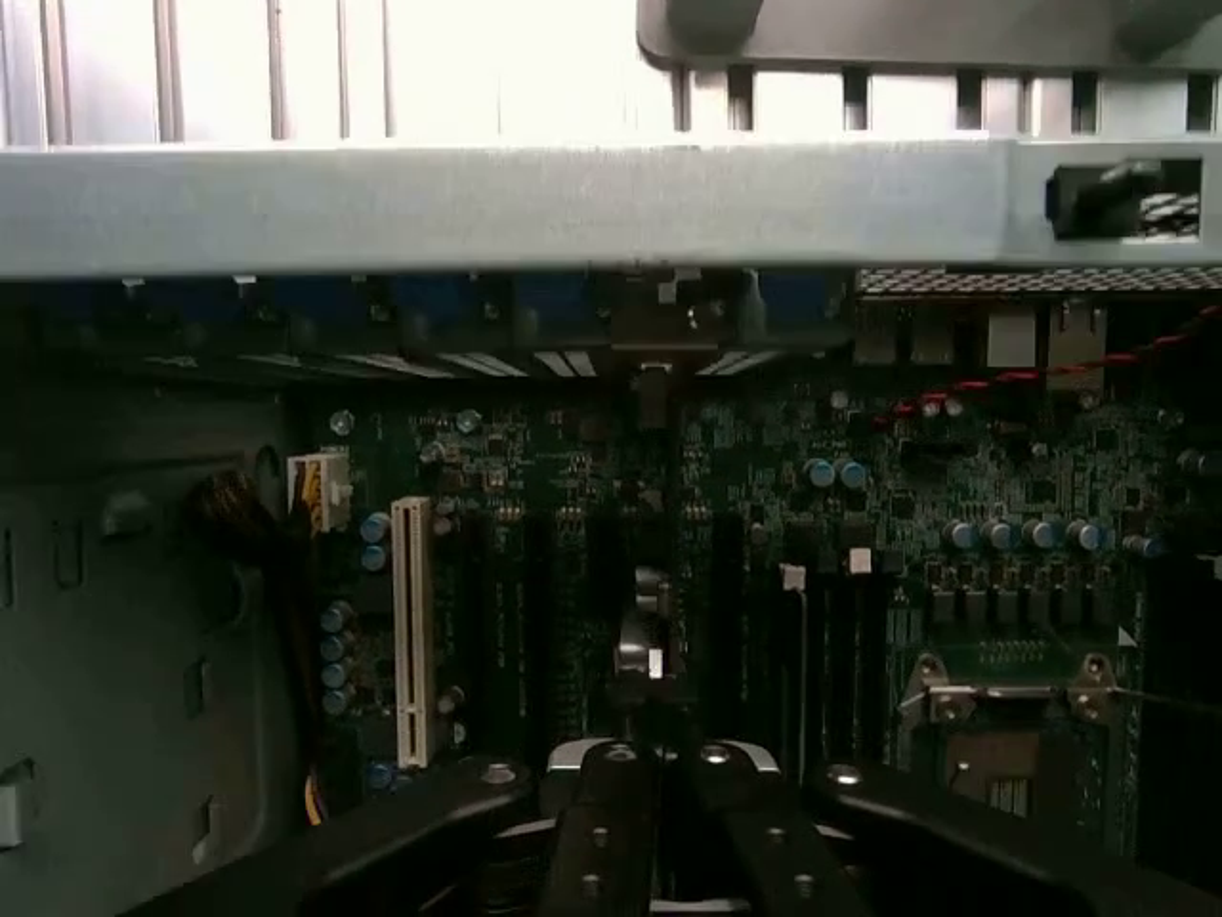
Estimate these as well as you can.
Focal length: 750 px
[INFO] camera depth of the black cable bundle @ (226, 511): 18.0 centimeters
